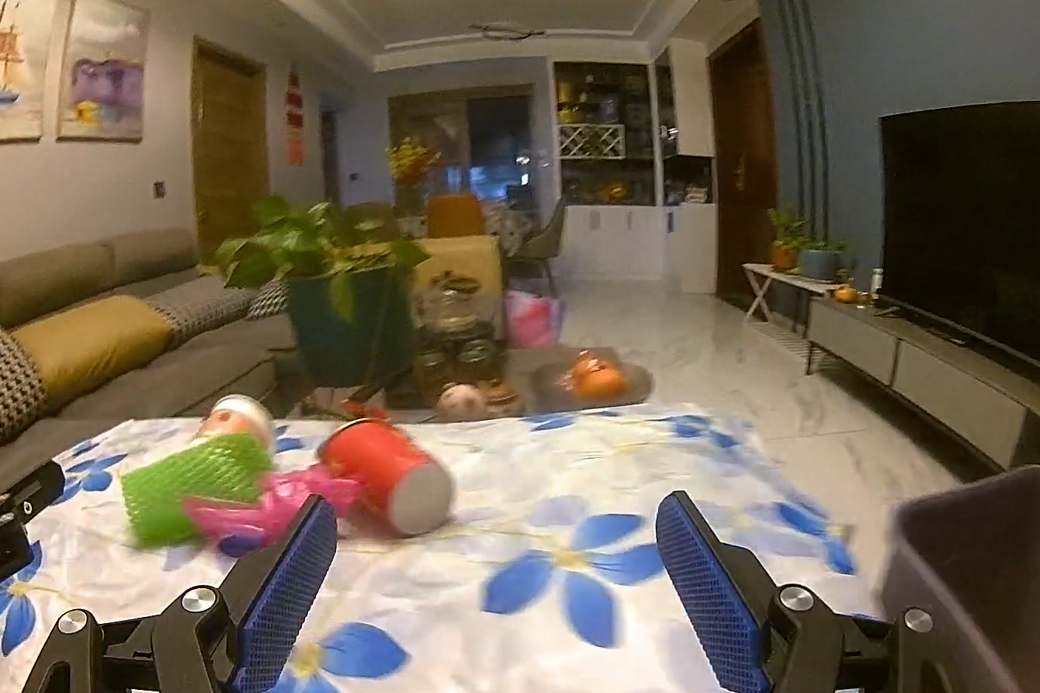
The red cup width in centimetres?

5.4 centimetres

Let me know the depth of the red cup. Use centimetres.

29.1 centimetres

